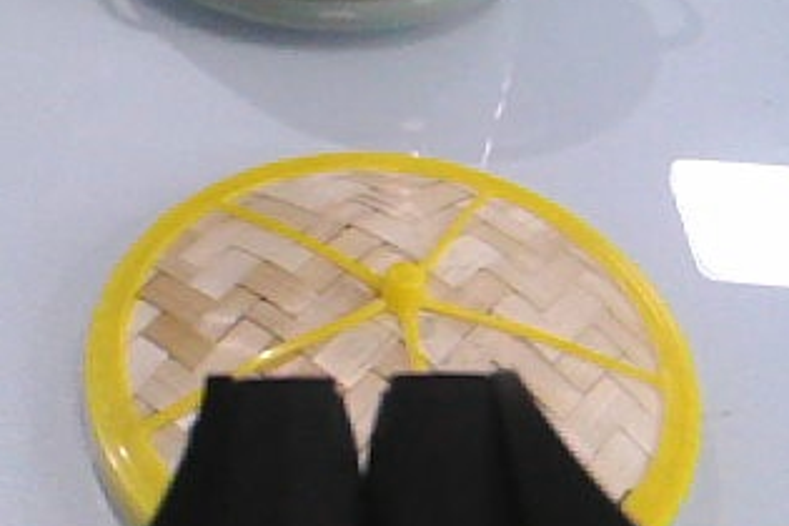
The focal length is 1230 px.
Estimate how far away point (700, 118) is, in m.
0.614
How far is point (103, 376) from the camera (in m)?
0.425
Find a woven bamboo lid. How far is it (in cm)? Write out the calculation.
Location: (354, 269)
Edges: (91, 336), (685, 345)
Apparent size = √((685 - 91)² + (345 - 336)²) = 594 px
Actual size ≈ 21.8 cm
Distance from the camera = focal length × actual size / apparent size = 1230 × 21.8 / 594 = 45.1 cm
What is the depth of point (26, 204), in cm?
51.7
